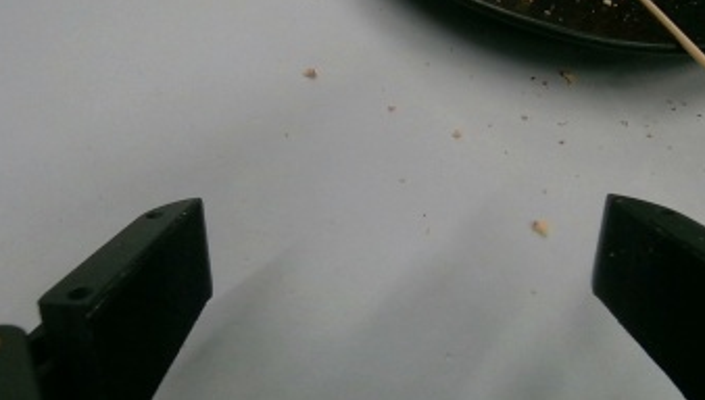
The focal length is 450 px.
Of the point at (297,180) and the point at (501,69), the camera is closer to the point at (297,180).
The distance from the camera to the point at (107,365) is 6.2cm.
Of the point at (589,255) and the point at (520,86), the one with the larger depth is the point at (520,86).
The estimated distance from the point at (501,69) to the point at (405,190) is 7.1cm.
Going straight from the point at (297,180) to the point at (107,365) covers 8.3cm.
Straight-line distance, the point at (683,48) to the point at (589,255): 8.2cm.
The range from the camera to the point at (683,48) is 14.9cm.
The depth of the point at (405,190) is 13.8cm.
